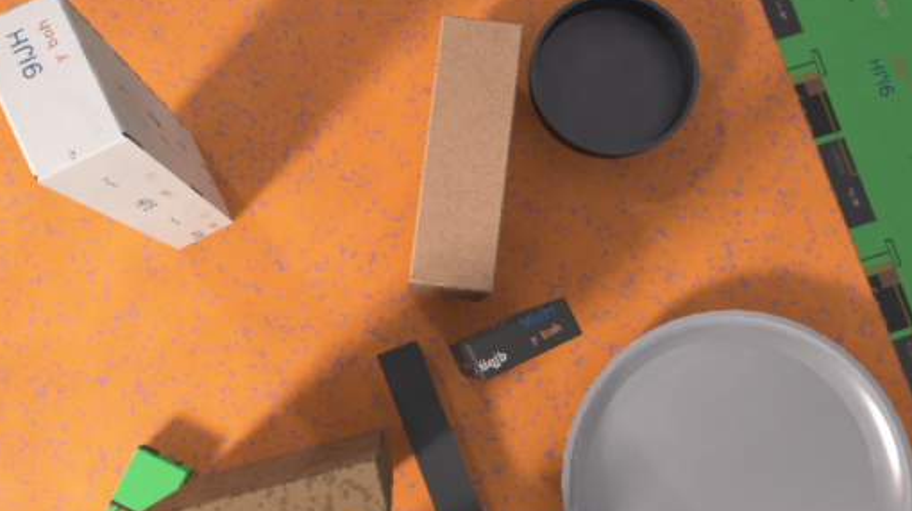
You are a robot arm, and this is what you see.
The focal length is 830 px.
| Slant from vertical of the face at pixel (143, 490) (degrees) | 90° |
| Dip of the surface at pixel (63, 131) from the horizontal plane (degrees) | 0° |
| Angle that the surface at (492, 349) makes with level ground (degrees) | 0° |
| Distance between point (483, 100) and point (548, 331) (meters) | 0.09 m |
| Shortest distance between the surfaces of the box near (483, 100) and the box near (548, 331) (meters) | 0.01 m |
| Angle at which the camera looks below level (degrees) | 82° |
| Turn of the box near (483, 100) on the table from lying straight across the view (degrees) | 83° |
